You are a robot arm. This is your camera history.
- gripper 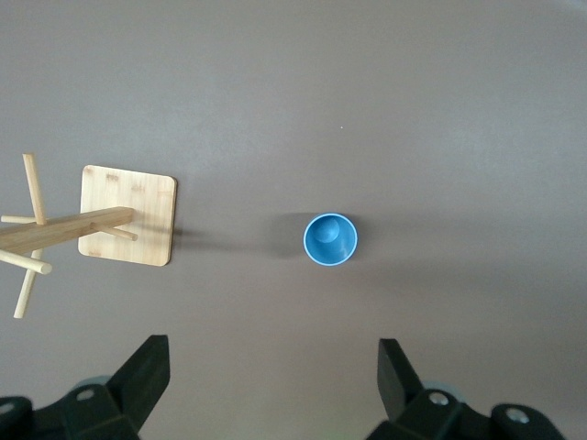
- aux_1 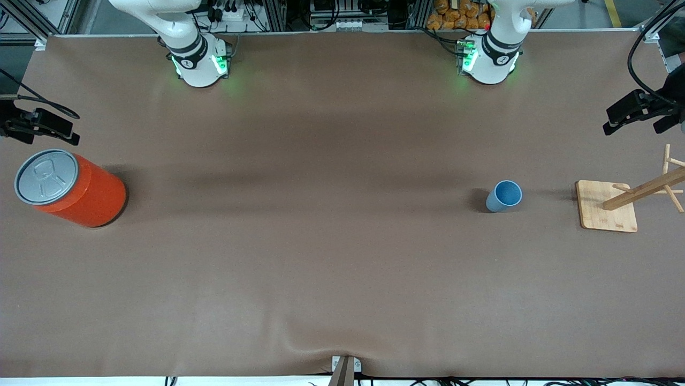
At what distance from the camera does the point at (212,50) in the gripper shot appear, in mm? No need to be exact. 594
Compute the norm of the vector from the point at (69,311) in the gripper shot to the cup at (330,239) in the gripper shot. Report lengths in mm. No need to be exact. 502
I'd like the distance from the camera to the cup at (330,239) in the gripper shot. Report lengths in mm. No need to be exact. 620
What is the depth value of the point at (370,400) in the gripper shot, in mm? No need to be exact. 675
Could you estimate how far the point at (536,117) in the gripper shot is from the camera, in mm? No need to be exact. 606
